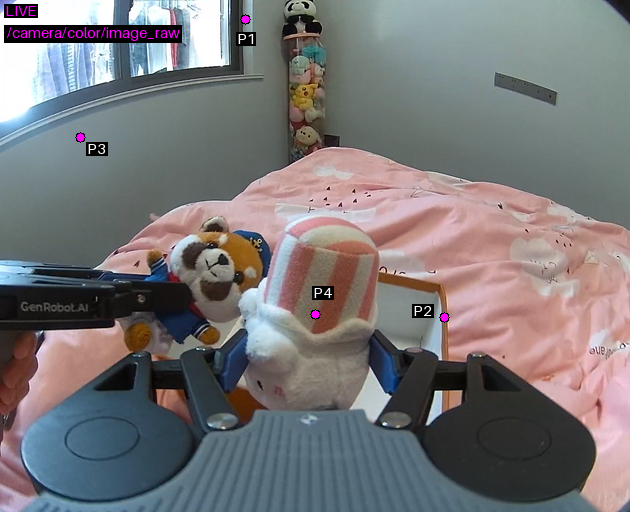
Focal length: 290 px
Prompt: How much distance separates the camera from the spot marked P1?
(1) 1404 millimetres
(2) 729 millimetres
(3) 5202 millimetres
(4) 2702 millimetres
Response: 1

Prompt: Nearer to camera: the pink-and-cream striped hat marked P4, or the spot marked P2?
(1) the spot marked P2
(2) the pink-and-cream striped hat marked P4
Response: 2

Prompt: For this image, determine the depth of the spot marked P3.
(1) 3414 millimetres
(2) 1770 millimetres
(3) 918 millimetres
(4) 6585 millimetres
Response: 3

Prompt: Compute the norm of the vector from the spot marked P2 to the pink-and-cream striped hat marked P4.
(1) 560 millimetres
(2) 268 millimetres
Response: 2

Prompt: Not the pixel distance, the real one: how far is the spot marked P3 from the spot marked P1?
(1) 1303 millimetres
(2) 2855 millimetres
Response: 1

